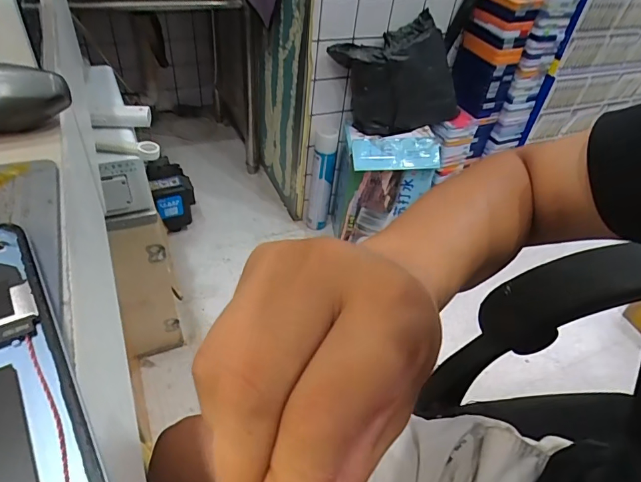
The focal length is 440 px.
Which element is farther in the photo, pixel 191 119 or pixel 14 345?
pixel 191 119

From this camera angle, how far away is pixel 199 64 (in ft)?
7.053

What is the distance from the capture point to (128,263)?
0.840m

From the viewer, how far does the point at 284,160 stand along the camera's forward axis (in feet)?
4.932

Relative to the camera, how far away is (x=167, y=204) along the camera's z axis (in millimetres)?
1332

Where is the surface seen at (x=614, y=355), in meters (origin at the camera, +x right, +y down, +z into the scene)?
(0.767, 0.298, 1.138)

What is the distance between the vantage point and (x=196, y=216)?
4.769ft

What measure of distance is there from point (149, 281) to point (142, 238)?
126mm

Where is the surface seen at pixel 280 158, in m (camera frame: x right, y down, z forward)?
(-0.141, -0.292, 1.547)

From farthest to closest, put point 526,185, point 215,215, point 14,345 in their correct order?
point 215,215 > point 526,185 > point 14,345

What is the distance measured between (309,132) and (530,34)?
0.647 metres

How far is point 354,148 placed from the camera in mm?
1158

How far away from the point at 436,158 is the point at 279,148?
1.903 feet

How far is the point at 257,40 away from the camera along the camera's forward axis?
1.586m

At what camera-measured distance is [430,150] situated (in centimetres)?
118.6

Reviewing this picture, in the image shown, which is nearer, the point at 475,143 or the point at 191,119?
the point at 475,143

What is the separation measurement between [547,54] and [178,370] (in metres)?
1.272

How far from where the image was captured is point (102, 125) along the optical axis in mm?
736

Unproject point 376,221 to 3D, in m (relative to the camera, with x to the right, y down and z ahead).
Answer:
(0.173, -0.061, 1.344)

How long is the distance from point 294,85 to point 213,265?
22.99 inches

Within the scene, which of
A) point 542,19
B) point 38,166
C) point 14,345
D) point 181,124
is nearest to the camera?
point 14,345

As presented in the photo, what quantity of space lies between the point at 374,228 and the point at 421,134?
0.317 metres

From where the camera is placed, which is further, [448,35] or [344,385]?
[448,35]
